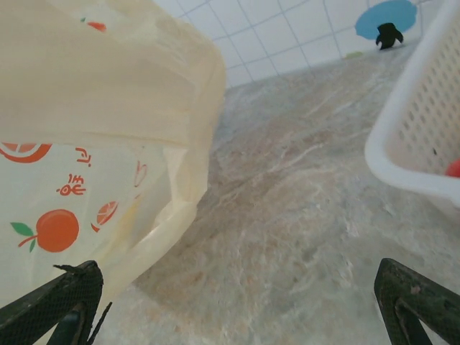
quick check: the rigid lattice plastic basket seen at x=410, y=122 left or right of the tool tip
Tell me briefly.
=> Right for the rigid lattice plastic basket seen at x=410, y=122.
From the camera's perspective on the wrist, up or down to point at the rigid lattice plastic basket seen at x=410, y=122? Tell me briefly.
=> Up, in the camera frame.
Please report the distance between the lens and the rigid lattice plastic basket seen at x=410, y=122. Tell me briefly.
=> Close to 215 mm.
